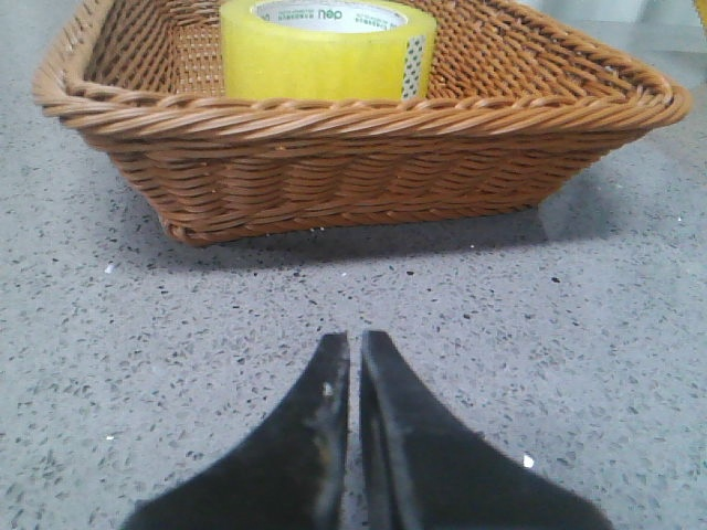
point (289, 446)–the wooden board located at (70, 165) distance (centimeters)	Not in frame
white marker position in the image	White marker not visible
